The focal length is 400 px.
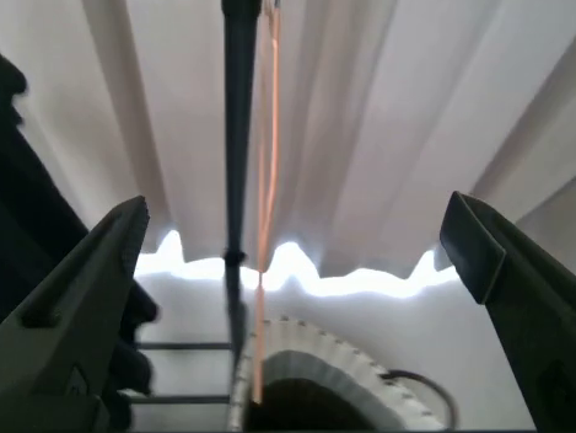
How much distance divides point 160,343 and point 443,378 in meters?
0.851

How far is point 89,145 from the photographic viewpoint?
84.9 cm

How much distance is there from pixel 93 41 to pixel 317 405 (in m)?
0.935

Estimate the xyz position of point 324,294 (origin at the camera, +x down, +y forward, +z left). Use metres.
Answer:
(0.248, 1.280, -0.116)

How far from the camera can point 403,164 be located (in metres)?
0.928

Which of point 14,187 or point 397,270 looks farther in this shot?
point 397,270

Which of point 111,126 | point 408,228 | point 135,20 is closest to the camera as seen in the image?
point 135,20

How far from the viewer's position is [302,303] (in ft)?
4.125

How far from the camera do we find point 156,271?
1246mm

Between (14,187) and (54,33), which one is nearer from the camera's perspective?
(14,187)

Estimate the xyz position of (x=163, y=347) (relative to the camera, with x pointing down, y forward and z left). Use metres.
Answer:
(0.383, 1.146, 0.364)

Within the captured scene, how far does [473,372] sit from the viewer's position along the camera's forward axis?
1.229m

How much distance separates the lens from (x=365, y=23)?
65.5 centimetres

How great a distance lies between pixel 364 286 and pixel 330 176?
0.481 m

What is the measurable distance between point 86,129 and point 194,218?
14.47 inches

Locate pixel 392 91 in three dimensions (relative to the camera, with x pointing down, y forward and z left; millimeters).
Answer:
(-238, 767, -198)

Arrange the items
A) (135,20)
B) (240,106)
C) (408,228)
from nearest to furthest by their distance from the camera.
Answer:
1. (240,106)
2. (135,20)
3. (408,228)

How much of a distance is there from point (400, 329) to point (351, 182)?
56.3 centimetres

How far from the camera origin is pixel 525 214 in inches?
47.24

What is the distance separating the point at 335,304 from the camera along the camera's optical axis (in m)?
1.273

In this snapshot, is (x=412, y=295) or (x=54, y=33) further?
(x=412, y=295)

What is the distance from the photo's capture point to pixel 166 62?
0.685 meters

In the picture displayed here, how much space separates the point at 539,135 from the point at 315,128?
500 millimetres
